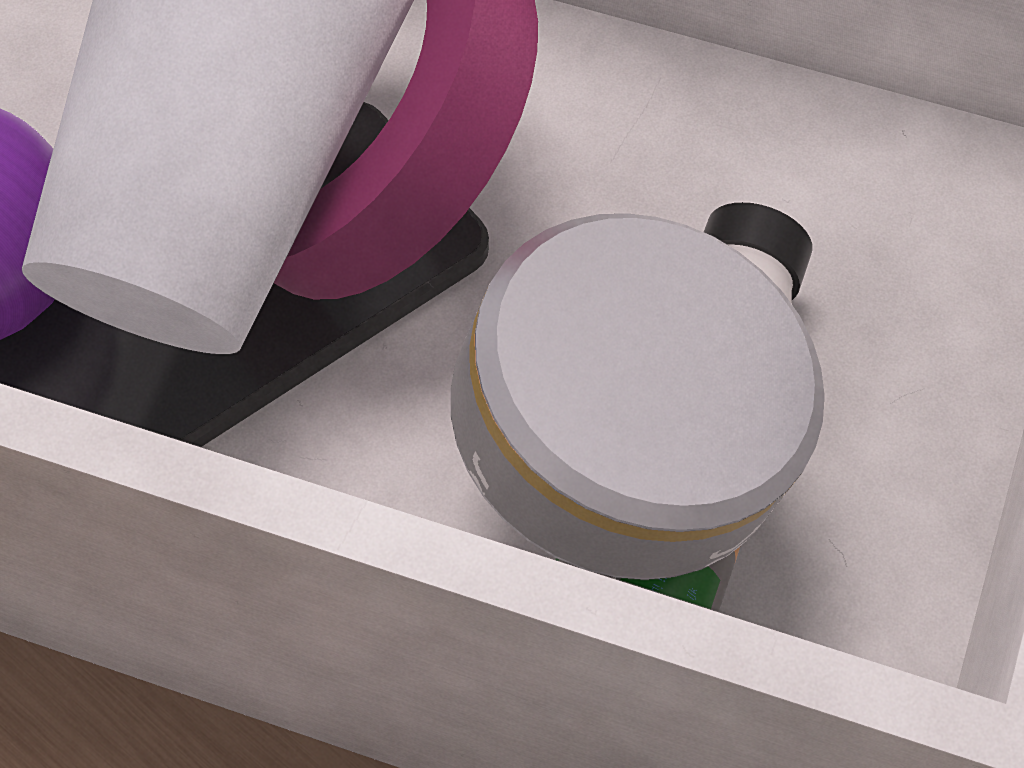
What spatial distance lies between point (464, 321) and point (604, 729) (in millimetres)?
166

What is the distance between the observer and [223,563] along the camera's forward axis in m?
0.440

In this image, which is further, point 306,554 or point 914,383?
point 914,383

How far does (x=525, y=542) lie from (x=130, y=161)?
14.8cm

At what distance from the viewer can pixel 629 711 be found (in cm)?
43.1

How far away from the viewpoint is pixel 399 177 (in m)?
0.506

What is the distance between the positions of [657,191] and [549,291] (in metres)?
0.133

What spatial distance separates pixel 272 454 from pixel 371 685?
104mm

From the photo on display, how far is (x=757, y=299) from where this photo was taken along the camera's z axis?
1.611 ft

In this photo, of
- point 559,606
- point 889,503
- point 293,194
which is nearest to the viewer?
point 559,606

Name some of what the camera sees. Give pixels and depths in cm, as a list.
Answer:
- can (635, 396): 46.9 cm

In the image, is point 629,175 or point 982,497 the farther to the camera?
point 629,175

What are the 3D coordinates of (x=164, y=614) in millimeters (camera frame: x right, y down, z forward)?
(-81, 54, 480)

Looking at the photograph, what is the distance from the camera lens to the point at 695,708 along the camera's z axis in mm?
417

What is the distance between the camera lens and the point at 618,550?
1.536 ft

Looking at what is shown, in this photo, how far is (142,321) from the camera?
509 mm

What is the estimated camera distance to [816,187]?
602 millimetres

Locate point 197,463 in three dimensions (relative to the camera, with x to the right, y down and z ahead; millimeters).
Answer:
(-65, 16, 424)
